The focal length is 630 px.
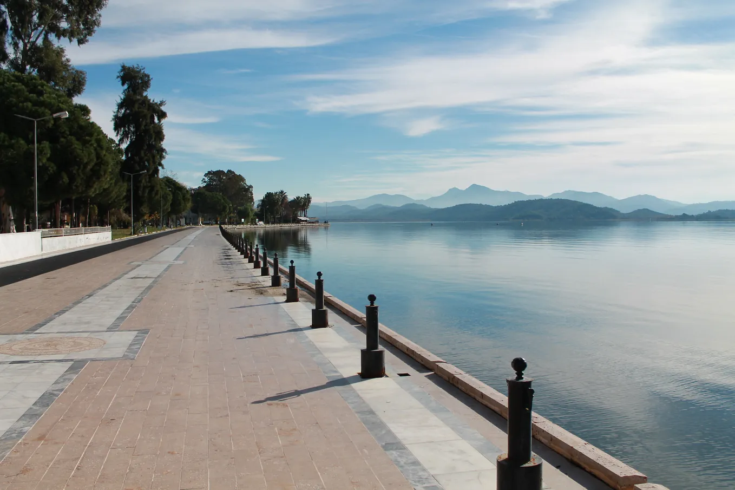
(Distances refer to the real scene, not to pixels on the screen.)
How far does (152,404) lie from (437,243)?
60.4 metres

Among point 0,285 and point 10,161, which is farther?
point 10,161

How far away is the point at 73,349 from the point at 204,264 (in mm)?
17879

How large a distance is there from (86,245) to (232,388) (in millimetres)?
42943

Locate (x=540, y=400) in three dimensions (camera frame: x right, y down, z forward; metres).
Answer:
(2.54, 2.28, 9.20)

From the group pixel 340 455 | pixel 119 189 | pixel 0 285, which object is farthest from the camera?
pixel 119 189

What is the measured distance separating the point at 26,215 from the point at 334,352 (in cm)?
5032

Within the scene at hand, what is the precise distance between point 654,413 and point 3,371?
28.0 feet

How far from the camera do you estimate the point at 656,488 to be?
4500 mm

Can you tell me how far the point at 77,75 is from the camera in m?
49.8

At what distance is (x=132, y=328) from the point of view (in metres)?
10.7

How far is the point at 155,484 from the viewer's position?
439 cm

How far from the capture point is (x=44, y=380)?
23.5 feet

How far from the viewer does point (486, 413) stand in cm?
634

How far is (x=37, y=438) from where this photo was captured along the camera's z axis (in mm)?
5285

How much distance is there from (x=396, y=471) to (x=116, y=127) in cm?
6877

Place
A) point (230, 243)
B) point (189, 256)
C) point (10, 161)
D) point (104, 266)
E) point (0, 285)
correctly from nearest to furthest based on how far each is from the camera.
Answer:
1. point (0, 285)
2. point (104, 266)
3. point (189, 256)
4. point (10, 161)
5. point (230, 243)

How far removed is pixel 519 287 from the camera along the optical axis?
2453 centimetres

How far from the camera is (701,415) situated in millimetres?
8805

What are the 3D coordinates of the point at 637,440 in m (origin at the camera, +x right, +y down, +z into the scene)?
(3.30, 2.38, 7.65)

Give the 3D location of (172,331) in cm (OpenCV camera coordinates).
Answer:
(-325, 144, 1045)

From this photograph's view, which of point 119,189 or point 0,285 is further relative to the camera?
point 119,189

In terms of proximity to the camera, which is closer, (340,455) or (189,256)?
(340,455)
